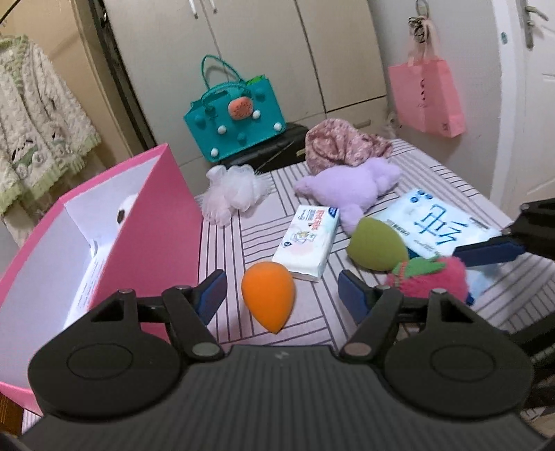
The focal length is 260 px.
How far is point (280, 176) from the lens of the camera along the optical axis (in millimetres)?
364

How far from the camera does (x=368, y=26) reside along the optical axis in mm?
859

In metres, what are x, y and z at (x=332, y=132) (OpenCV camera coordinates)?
(0.057, -0.089, 0.268)

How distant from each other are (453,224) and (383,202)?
0.09 meters

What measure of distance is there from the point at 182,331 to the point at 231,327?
5.33 inches

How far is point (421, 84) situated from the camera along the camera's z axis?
72.1 cm

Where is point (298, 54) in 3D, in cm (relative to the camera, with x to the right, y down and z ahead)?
(7.4, -62.2, 87.0)

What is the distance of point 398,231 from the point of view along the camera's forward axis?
202 mm

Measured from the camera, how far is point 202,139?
0.77 meters

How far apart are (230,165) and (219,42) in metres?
0.47

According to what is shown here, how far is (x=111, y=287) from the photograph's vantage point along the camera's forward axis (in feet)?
0.36

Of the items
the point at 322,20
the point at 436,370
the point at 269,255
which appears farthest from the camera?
the point at 322,20

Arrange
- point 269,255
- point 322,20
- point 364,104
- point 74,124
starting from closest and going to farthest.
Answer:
point 269,255 → point 74,124 → point 322,20 → point 364,104

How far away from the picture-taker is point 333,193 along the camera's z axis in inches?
9.94

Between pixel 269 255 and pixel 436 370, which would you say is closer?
pixel 436 370

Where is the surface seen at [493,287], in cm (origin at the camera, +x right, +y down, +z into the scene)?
(16.6, 5.6, 14.3)

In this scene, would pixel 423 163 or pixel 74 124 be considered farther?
pixel 74 124

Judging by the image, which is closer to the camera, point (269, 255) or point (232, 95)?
point (269, 255)

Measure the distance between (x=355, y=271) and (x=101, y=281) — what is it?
0.18 metres

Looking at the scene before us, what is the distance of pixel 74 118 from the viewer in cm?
69.9

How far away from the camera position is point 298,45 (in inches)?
33.50

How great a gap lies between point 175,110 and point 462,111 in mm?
1007

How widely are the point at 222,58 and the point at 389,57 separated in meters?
0.71
